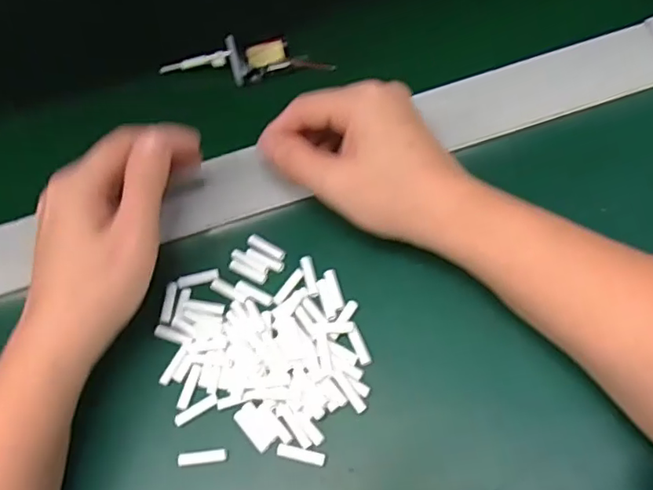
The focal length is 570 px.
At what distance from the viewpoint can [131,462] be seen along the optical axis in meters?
0.271

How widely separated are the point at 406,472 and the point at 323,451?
0.040 meters

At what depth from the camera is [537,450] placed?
0.267m

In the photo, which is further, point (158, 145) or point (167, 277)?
point (167, 277)

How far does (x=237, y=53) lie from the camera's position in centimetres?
39.0

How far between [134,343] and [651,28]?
370 mm

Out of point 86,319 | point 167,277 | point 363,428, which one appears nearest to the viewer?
point 86,319

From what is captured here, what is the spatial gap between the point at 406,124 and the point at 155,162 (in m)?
0.124

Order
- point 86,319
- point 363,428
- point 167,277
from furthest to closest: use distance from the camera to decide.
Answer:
point 167,277
point 363,428
point 86,319

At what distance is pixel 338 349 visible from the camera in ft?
0.944

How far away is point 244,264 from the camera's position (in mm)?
318

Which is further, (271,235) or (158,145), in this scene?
(271,235)

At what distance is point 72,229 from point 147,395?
93mm

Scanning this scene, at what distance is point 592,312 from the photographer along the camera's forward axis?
24.6 centimetres

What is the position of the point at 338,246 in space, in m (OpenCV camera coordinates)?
(0.007, 0.001, 0.317)

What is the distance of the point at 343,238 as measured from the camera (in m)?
0.318

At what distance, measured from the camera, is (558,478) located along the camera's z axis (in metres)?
0.261

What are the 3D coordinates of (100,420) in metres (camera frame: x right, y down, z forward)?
(-0.113, 0.087, 0.279)

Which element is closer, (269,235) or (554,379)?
(554,379)

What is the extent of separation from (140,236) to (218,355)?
2.94 inches

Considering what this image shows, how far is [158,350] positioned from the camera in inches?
11.78

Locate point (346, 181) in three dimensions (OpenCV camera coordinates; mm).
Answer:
(10, -32, 288)

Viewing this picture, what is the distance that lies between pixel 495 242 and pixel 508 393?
0.074 metres
